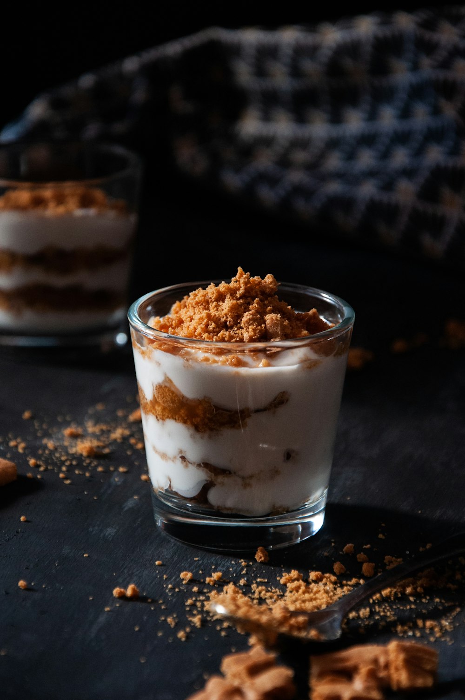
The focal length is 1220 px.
How long is the thick glass base at [237, 526], as best you can tell?
[a] 5.8 cm
[b] 11.0 cm
[c] 20.9 cm

a

Whats the length of the crumb pile at [239, 313]
[a] 6.2 cm
[b] 9.1 cm

a

How far away does the thick glass base at [237, 526] sit from the point where this was shot?
[a] 43.7 cm
[b] 31.1 cm

a

What's your best estimate of how long the glass rim at [243, 345] is?
[a] 23.7 cm
[b] 40.9 cm
[c] 13.7 cm
[d] 7.9 cm

d

